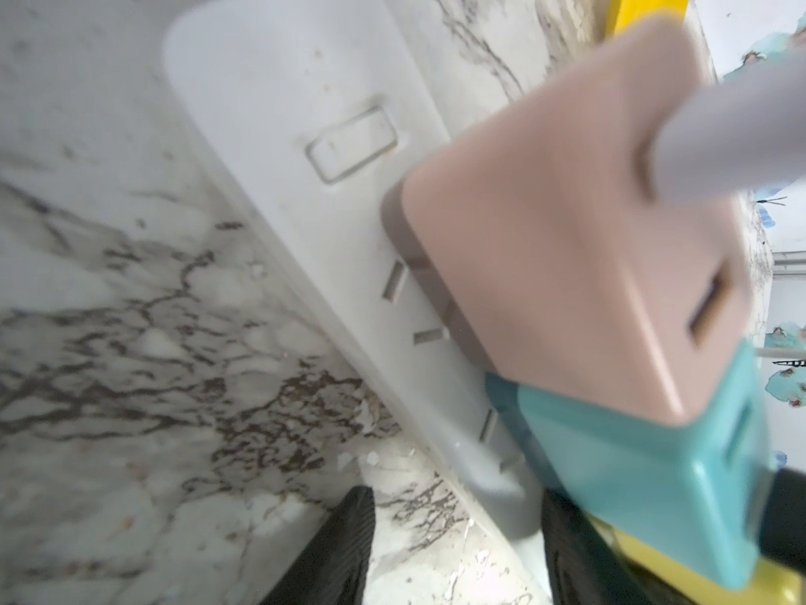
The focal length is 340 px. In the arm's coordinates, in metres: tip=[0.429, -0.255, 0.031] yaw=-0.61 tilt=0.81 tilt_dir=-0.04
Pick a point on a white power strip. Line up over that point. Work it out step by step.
White power strip: at (296, 80)
Spot straight below the gripper: (413, 471)
Offset right in the picture ≈ -0.034 m
Offset up in the picture ≈ 0.099 m
Picture right, in the arm's axes = (cos(yaw), sin(yaw)) = (cos(-0.61), sin(-0.61)) = (0.820, -0.573)
Picture up, in the arm's axes = (-sin(yaw), cos(yaw)) = (0.573, 0.820)
Move = offset right × picture right + offset up × picture up = -0.034 × (0.820, -0.573) + 0.099 × (0.573, 0.820) = (0.029, 0.101) m
New position = tip + move = (0.429, -0.255) + (0.029, 0.101) = (0.458, -0.154) m
Distance to move = √(0.029² + 0.101²) = 0.105 m
Lined up before moving (within 0.02 m)? 0.105 ≥ 0.02, so no
